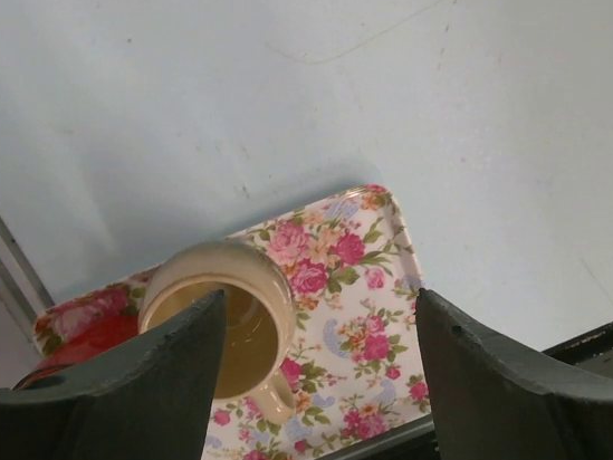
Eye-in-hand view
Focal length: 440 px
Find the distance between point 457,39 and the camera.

31.5 cm

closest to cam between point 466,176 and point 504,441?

Point 504,441

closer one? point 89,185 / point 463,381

Point 463,381

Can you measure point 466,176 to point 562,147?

8.1 cm

